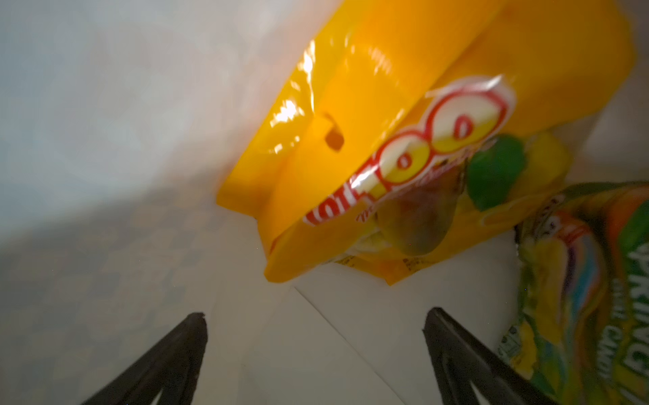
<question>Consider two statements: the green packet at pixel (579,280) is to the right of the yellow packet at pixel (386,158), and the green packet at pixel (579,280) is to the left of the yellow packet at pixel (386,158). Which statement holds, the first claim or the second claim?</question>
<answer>The first claim</answer>
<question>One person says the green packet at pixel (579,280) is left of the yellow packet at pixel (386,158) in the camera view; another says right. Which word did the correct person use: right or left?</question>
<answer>Right</answer>
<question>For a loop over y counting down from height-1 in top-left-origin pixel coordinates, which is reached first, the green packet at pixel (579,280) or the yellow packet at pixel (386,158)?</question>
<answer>The green packet</answer>
